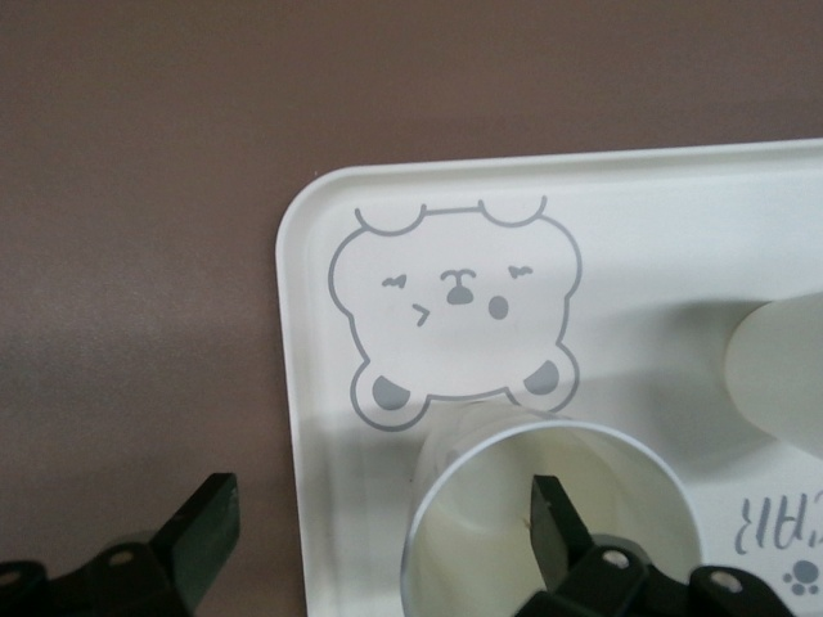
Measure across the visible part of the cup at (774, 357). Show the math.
Actual size ≈ 5.4 cm
Edge pixels: (774, 301), (774, 436)
Size in the image = 436 − 301 = 135 px
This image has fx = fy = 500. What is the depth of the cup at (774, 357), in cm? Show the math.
Distance from the camera = focal length × actual size ÷ size in the image = 500 × 5.4 ÷ 135 = 20.0 cm
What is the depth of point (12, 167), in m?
0.195
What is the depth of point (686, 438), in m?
0.209
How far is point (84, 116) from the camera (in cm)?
19.7
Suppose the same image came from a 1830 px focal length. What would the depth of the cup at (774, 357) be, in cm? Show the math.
Distance from the camera = focal length × actual size ÷ size in the image = 1830 × 5.4 ÷ 135 = 73.2 cm
